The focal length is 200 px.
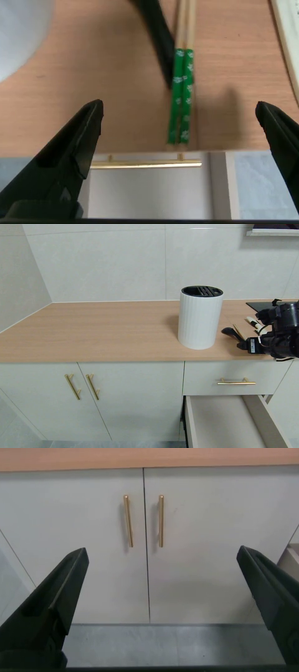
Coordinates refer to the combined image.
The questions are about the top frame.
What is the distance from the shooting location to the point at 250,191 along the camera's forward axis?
88.9 centimetres

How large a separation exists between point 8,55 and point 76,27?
0.069 m

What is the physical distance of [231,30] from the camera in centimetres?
21.3

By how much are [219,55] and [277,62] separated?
6.2 cm

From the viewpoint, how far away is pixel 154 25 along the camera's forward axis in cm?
18.9

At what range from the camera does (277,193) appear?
2.891 ft

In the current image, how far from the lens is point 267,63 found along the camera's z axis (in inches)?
7.93

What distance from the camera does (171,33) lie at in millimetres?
195

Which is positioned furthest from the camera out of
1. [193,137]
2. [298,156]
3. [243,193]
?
[243,193]

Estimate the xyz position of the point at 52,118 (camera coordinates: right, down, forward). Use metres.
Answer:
(-0.084, 0.006, 0.185)

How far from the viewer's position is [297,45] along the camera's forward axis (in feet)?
0.638

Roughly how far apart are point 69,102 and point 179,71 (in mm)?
103

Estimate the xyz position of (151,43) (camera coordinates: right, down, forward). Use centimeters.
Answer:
(0.2, -6.9, 20.6)

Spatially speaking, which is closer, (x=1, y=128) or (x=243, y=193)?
(x=1, y=128)

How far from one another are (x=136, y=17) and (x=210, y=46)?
83mm

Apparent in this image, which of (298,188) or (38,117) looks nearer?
(298,188)

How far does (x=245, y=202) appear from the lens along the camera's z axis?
87.9 centimetres

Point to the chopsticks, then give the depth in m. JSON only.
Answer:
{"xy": [180, 93], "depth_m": 0.179}
